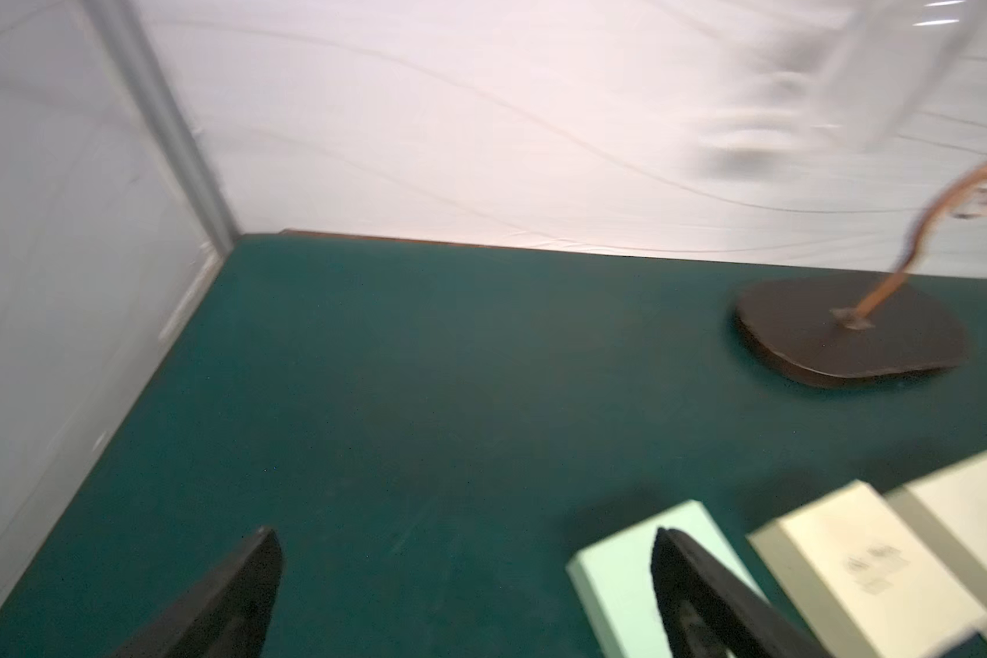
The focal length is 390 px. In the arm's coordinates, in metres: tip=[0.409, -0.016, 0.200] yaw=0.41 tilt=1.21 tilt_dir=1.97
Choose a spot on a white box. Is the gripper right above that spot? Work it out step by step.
White box: pixel (884, 605)
Going straight down, the gripper lands at: (467, 650)
Gap right in the picture: about 0.238 m
Gap up in the picture: about 0.014 m
Picture right, in the arm's axes = (cos(yaw), sin(yaw)) = (cos(0.41), sin(0.41)) = (0.917, 0.399)
Picture up, in the arm's axes = (-sin(yaw), cos(yaw)) = (-0.399, 0.917)
Move = gap right * picture right + gap up * picture up = 0.238 * (0.917, 0.399) + 0.014 * (-0.399, 0.917) = (0.213, 0.108) m
Goal = tip + move = (0.409, -0.016) + (0.213, 0.108) = (0.622, 0.092) m
Length of the move = sqrt(0.213^2 + 0.108^2) = 0.239 m
Lined up (within 0.02 m)? 0.239 >= 0.02, so no
